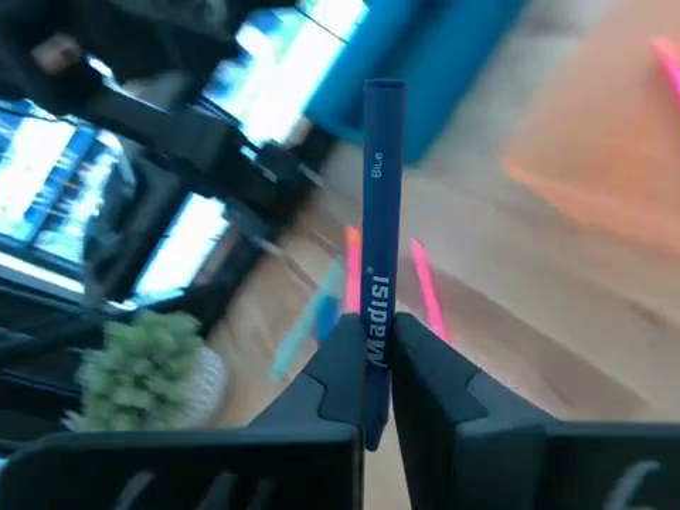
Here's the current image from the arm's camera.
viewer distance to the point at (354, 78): 577 millimetres
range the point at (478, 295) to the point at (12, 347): 518 millimetres
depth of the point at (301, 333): 478 millimetres
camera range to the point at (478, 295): 343 millimetres
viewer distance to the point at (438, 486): 66 millimetres
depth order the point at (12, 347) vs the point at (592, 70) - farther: The point at (12, 347)
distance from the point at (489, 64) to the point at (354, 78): 182 millimetres
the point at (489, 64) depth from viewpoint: 454 millimetres
